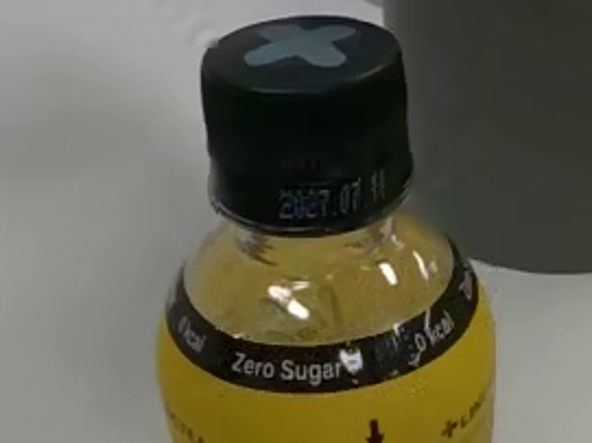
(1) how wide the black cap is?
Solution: Around 2.9 centimetres
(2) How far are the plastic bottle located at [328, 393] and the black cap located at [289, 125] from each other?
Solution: Around 4.1 centimetres
